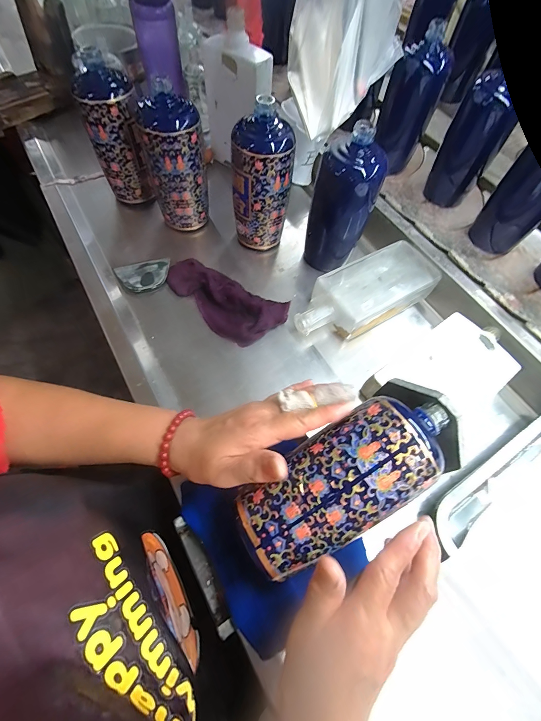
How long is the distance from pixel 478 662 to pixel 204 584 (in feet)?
0.959

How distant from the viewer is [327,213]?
44.0 centimetres

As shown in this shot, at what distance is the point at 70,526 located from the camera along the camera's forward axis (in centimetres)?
21.2

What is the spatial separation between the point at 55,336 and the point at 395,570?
48.22 inches

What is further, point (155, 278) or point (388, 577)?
point (155, 278)

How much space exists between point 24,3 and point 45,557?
0.935 m

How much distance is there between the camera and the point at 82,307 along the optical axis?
106.9 cm

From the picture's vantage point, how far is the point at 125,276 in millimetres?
453

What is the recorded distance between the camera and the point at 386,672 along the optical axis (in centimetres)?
19.2

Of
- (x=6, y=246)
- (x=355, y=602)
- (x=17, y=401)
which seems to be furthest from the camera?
(x=6, y=246)

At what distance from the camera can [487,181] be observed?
0.573 meters

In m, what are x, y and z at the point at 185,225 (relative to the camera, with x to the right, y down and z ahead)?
(-0.138, -0.219, 0.504)

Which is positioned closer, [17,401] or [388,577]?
[388,577]

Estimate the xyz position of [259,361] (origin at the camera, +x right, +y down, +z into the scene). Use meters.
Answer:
(-0.015, 0.001, 0.411)

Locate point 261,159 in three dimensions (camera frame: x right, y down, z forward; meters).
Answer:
(-0.010, -0.246, 0.378)

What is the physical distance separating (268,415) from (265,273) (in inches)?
11.92

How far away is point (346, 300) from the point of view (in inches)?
16.26

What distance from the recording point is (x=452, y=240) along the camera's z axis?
20.13 inches

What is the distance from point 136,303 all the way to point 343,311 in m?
0.298

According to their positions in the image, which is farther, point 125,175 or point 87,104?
point 125,175

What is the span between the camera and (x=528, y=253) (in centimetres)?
50.5

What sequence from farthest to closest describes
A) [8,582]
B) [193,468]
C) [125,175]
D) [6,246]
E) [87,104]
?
[6,246] > [125,175] > [87,104] > [193,468] > [8,582]

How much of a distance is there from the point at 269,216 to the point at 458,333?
308 mm
